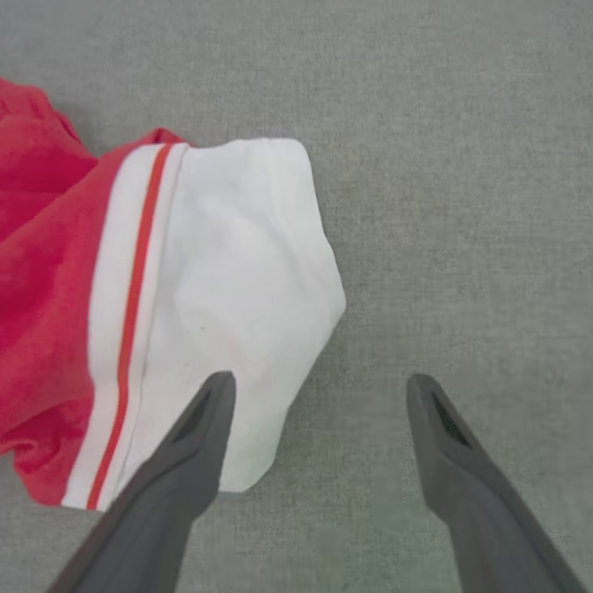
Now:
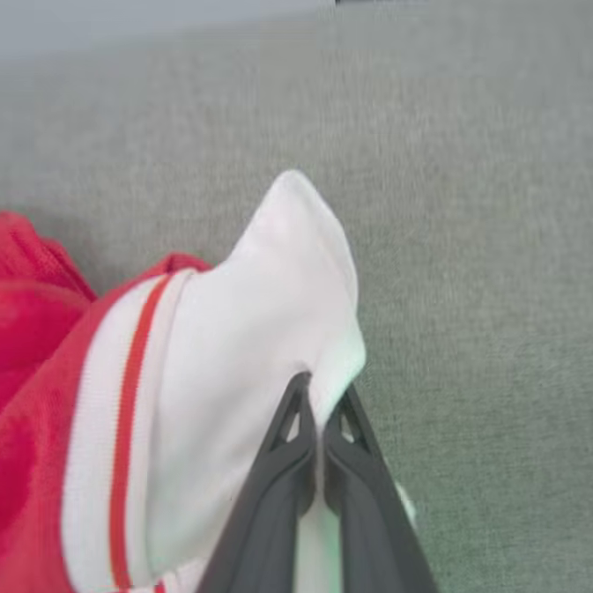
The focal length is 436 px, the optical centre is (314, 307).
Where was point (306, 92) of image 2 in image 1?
[285, 23]
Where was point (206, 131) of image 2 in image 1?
[196, 47]
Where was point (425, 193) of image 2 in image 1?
[377, 111]
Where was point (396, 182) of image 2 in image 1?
[354, 101]
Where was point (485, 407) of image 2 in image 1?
[409, 275]
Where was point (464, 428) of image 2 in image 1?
[390, 289]
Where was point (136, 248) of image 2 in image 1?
[128, 133]
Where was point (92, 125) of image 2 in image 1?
[95, 34]
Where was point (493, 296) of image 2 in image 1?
[424, 193]
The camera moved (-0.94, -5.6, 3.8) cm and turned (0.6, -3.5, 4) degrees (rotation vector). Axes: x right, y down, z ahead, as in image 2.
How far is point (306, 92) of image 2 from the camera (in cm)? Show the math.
Same point in image 1: (285, 23)
Lens distortion: small
Without the rotation = (285, 23) rotated by (-0.6, 3.5, -4) degrees = (292, 32)
Parallax in y = 32 - 92 = -60 px
Pixels from centre = 32 - 307 = -275 px
Depth = (focal length · move down - pixels from centre · move ahead) / parallax = (436 · (-5.6) - (-275) · 3.8) / (-60) = (-2441.6 - (-1045)) / (-60) = -1396.6 / (-60) = 23.3 cm
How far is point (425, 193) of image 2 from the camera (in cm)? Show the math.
Same point in image 1: (377, 111)
Lens distortion: small
Without the rotation = (377, 111) rotated by (-0.6, 3.5, -4) degrees = (390, 110)
Parallax in y = 110 - 193 = -83 px
Pixels from centre = 110 - 307 = -197 px
Depth = (focal length · move down - pixels from centre · move ahead) / parallax = (436 · (-5.6) - (-197) · 3.8) / (-83) = (-2441.6 - (-748.6)) / (-83) = -1693 / (-83) = 20.4 cm
